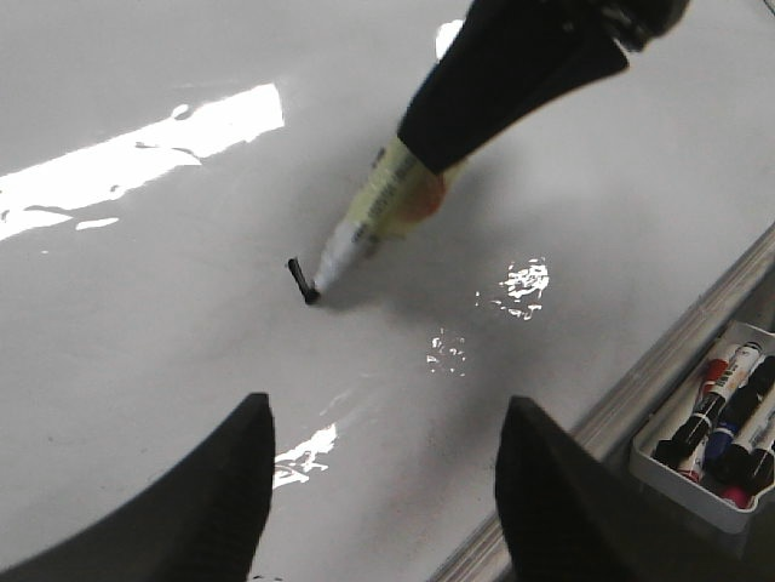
The forward distance from the fingertips along the approach axis to the marker tray seen at [684, 491] is 24.4 centimetres.
The end effector points straight at the marker tray seen at [684, 491] after shifting 21.3 centimetres right and 22.6 centimetres down.
